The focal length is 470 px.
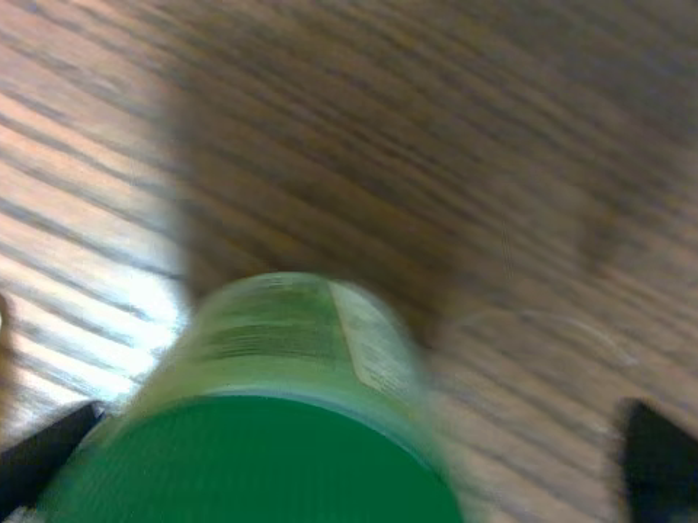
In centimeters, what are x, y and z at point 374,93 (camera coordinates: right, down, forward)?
(0.6, -4.0, 11.4)

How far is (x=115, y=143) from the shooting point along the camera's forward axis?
11.4 centimetres

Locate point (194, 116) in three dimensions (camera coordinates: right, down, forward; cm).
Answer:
(-3.8, -3.5, 11.3)

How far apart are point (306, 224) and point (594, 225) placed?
75 millimetres

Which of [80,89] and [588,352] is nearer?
[80,89]

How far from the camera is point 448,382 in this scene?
136mm

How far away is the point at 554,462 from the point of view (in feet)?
0.475

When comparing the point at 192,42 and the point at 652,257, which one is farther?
the point at 652,257

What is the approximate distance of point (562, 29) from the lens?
0.113 metres

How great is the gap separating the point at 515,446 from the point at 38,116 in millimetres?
158

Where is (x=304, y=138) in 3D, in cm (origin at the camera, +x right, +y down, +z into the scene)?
(-1.1, -3.0, 11.6)

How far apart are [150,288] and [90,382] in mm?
35

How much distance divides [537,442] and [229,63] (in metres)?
0.135

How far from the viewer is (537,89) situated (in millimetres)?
116

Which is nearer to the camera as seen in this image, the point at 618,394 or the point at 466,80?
the point at 466,80

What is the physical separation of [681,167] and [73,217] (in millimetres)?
155

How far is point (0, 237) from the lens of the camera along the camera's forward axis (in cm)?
11.8

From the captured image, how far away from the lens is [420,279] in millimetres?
127

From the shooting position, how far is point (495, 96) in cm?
11.6

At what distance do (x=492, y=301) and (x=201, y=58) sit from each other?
0.096 meters

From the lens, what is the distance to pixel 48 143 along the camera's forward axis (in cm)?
11.3
